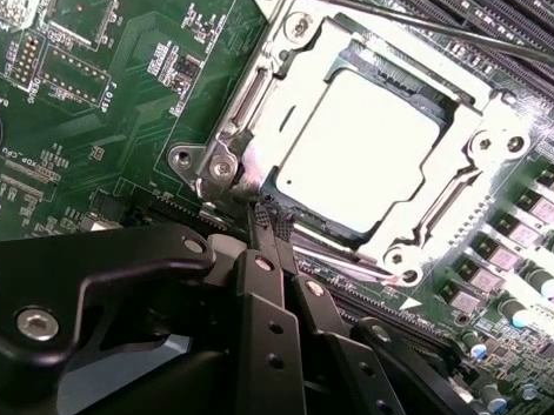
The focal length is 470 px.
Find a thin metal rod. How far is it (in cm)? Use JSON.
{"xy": [465, 35], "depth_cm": 13.4}
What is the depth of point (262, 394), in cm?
7.5
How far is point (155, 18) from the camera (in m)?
0.14
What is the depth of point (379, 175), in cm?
14.9
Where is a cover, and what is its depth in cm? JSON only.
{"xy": [239, 107], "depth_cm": 14.1}
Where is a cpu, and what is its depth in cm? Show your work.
Position in the image: (362, 135)
Edges: (324, 218), (396, 96)
Apparent size = √((396 − 324)² + (218 − 96)²) = 142 px
Physical size ≈ 4.3 cm
Distance = focal length × physical size ÷ apparent size = 470 × 4.3 ÷ 142 = 14.2 cm
